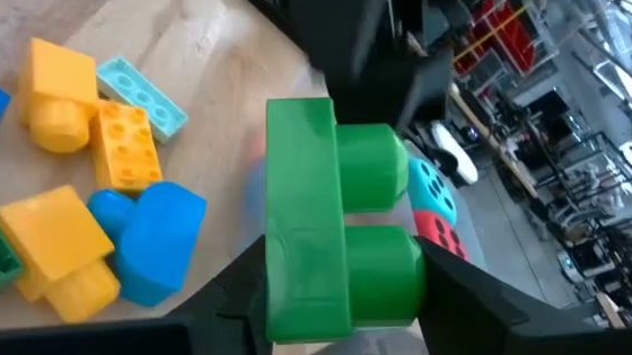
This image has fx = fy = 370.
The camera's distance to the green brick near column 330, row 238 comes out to eighty millimetres.
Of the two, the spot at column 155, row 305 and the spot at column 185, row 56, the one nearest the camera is the spot at column 155, row 305.
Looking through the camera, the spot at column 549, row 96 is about four thousand eight hundred forty-six millimetres away.
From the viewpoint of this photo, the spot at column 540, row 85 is four thousand nine hundred forty-eight millimetres away.
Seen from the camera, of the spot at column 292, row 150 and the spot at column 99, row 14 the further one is the spot at column 99, row 14.
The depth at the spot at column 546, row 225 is four thousand eight hundred forty-four millimetres.
